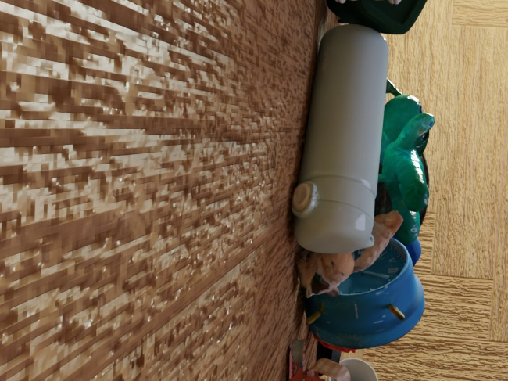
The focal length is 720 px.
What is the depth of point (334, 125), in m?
0.581
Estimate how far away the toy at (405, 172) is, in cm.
71.5
